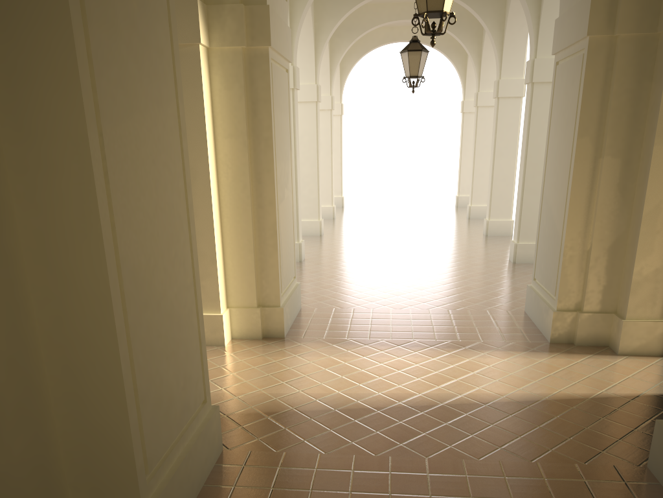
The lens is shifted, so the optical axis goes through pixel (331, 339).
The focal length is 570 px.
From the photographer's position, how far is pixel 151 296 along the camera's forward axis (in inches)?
138

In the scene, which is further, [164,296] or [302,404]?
[302,404]

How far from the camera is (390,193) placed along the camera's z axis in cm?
2960

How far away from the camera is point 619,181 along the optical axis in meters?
6.62

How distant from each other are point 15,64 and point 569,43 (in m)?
6.47

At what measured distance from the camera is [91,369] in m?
3.15

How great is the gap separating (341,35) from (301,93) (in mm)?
4443

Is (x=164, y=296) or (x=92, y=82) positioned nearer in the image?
(x=92, y=82)

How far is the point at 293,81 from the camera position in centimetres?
1154

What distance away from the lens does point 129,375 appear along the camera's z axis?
3.21m

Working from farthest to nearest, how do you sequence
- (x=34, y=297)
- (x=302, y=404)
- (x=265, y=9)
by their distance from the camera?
1. (x=265, y=9)
2. (x=302, y=404)
3. (x=34, y=297)

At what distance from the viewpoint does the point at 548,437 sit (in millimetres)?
5037

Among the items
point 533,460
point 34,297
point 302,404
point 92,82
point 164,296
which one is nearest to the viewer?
point 92,82

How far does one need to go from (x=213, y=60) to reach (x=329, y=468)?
4.96 metres

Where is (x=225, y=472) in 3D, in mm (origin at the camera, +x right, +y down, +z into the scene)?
(-854, 1069, 4573)

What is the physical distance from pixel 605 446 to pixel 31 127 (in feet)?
15.7

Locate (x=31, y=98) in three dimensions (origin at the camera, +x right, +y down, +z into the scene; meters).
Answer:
(-1.43, -1.15, 2.70)

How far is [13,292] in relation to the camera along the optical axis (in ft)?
9.51

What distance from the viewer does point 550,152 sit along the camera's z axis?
7703 mm

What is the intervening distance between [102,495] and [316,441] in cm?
203

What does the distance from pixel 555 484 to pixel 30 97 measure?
4213 mm

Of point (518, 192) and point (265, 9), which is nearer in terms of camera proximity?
point (265, 9)

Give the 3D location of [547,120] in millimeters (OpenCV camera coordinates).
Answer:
(4300, -4360, 11290)
